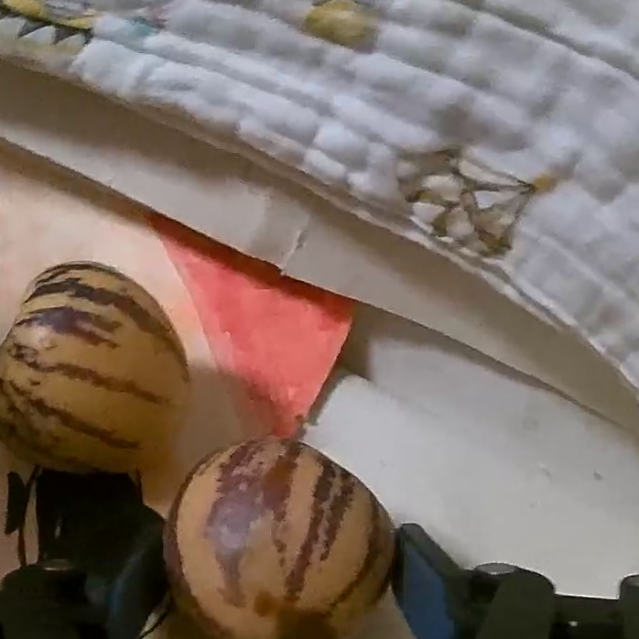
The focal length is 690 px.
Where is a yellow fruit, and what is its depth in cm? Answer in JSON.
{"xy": [277, 544], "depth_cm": 12.0}
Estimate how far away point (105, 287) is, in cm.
15.3
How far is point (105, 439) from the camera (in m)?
0.154
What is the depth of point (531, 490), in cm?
20.5
